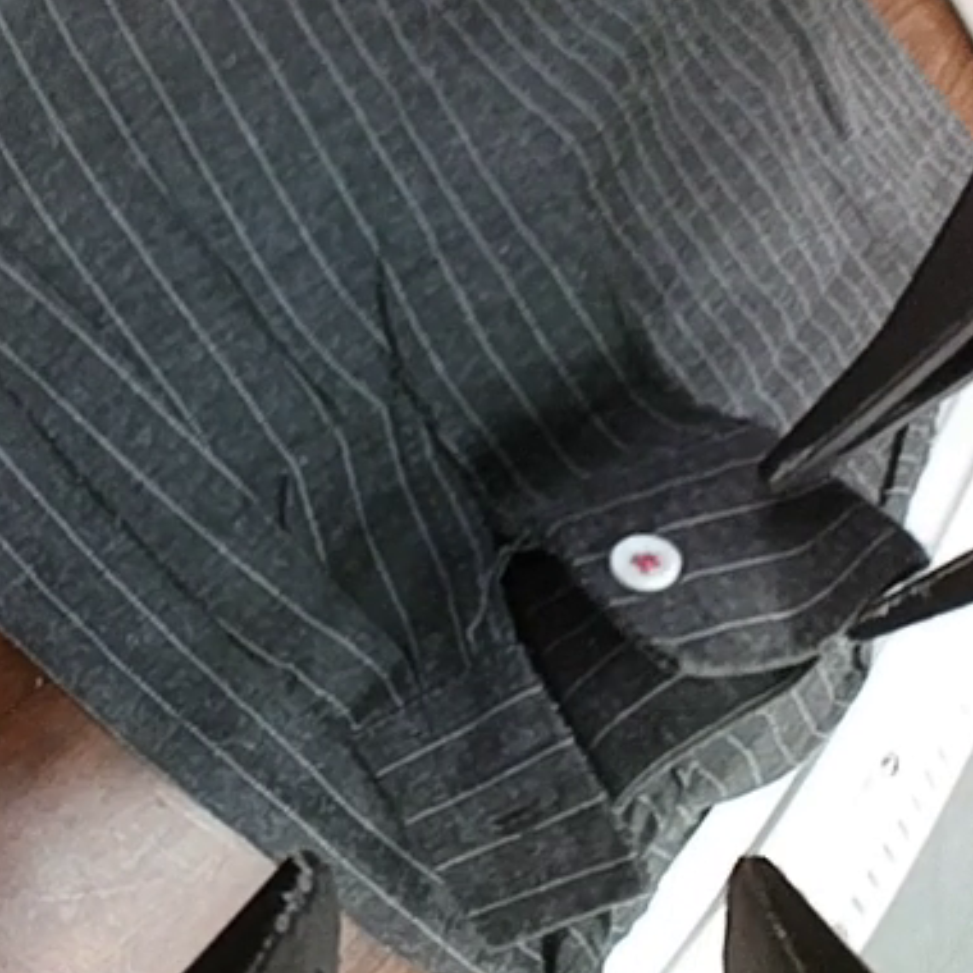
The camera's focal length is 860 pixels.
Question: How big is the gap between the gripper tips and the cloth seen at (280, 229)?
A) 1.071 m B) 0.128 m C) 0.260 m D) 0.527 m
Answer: B)

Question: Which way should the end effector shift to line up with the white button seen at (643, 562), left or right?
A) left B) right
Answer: B)

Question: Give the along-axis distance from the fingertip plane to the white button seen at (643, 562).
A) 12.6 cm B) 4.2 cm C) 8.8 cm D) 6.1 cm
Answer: D)

